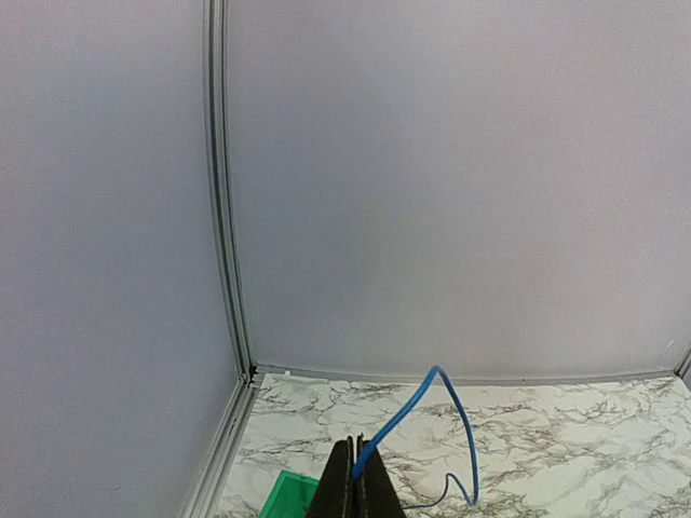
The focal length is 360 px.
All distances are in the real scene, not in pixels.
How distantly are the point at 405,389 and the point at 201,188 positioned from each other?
1.843 feet

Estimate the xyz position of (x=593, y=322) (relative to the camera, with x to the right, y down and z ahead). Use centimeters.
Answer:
(53.4, 12.4, 68.0)

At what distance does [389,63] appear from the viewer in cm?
49.9

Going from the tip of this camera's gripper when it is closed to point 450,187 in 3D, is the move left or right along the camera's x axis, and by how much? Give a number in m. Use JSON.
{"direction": "right", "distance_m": 0.163}

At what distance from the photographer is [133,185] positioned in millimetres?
382

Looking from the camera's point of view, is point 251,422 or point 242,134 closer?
point 242,134

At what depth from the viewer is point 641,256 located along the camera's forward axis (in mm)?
601

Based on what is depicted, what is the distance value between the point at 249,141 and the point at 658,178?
0.774 meters

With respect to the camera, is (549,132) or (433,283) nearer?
(549,132)

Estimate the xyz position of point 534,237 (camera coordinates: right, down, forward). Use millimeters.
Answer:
(334, -52, 609)

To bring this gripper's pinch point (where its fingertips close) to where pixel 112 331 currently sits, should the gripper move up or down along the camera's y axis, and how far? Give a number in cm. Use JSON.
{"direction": "down", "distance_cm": 2.3}

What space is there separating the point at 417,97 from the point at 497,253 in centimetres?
30.8

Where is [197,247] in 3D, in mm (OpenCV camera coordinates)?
(-258, -31, 569)

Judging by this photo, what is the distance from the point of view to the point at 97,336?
0.331 meters

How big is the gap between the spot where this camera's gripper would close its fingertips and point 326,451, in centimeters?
56.9

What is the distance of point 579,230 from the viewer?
1.947ft

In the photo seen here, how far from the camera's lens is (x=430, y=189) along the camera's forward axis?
23.16 inches

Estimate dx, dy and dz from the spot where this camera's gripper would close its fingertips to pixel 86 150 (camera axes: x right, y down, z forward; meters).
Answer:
(-0.272, -0.171, 0.198)

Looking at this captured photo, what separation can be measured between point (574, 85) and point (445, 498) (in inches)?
28.19

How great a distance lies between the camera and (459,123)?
1.751 feet

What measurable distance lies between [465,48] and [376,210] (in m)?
0.310

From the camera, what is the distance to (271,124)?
21.91 inches

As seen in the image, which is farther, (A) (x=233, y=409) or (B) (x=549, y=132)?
(A) (x=233, y=409)

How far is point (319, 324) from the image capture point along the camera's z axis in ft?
2.385

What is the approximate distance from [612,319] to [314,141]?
735mm
